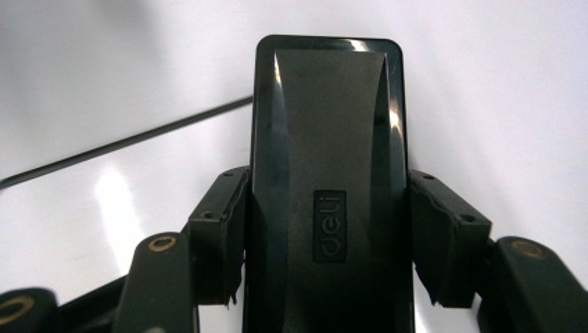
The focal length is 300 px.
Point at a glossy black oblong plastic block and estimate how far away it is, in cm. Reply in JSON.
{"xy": [329, 267], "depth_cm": 7.3}
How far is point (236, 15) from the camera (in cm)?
13.5
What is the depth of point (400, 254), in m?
0.075
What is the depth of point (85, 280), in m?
0.105
